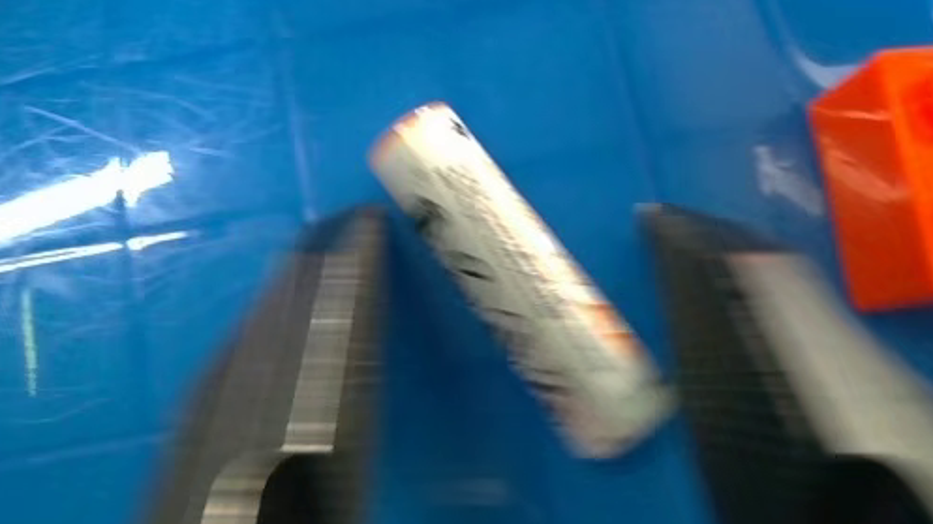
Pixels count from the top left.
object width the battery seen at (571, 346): 0.6 in
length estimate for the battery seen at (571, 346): 2.1 in
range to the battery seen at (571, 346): 3.7 in
